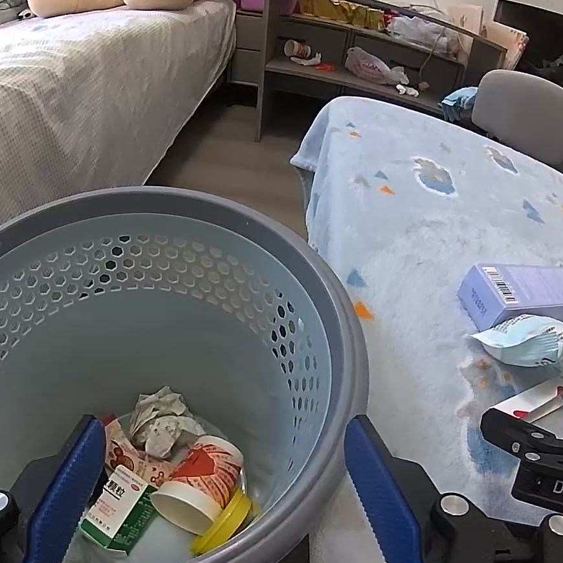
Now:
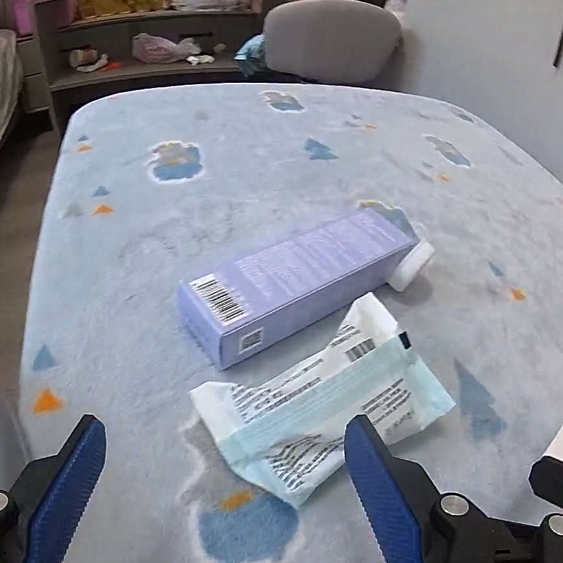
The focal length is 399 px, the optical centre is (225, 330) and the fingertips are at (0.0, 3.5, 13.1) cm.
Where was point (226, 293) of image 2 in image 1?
[504, 283]
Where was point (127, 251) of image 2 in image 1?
[411, 230]
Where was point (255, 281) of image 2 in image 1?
[519, 284]
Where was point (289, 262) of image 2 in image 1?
[536, 281]
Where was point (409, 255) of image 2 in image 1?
out of view
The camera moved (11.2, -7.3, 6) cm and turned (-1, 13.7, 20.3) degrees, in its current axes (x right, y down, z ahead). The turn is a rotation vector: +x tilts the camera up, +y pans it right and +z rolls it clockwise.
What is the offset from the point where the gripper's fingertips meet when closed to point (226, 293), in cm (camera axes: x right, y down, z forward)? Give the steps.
In image 1: (504, 283)
Lens distortion: too large to triangulate
Depth ≈ 20.4 cm
Right of the camera = (x − centre x) × depth ÷ focal length = (226 − 225) × 20.4 ÷ 399 = 0.1 cm
Down from the camera = (y − centre y) × depth ÷ focal length = (293 − 330) × 20.4 ÷ 399 = -1.9 cm
From the fingertips = (right, down, depth) − fingertips = (0.1, -1.9, 20.4) − (0.0, 3.5, 13.1) = (0.1, -5.4, 7.3) cm
Is that point where the fingertips would close? no
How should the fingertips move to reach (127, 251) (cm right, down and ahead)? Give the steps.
In image 1: (411, 230)
Lens distortion: too large to triangulate
Depth ≈ 27.0 cm
Right of the camera ≈ -6.8 cm
Down from the camera ≈ -5.5 cm
From the fingertips = (right, down, depth) − fingertips = (-6.8, -5.5, 27.0) − (0.0, 3.5, 13.1) = (-6.8, -9.0, 13.9) cm
Is that point where the fingertips would close? no
